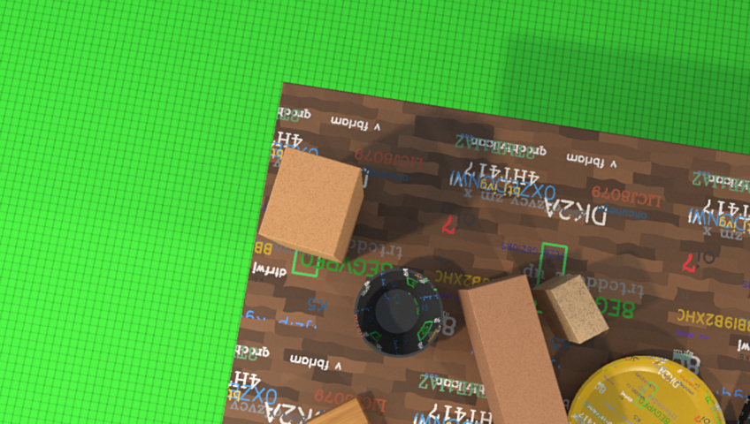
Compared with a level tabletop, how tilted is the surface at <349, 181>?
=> around 0 deg
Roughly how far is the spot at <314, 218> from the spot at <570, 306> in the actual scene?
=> around 11.1in
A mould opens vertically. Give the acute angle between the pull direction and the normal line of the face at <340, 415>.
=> around 0 deg
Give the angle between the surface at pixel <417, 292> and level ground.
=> around 60 deg
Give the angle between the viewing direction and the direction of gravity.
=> around 6 deg
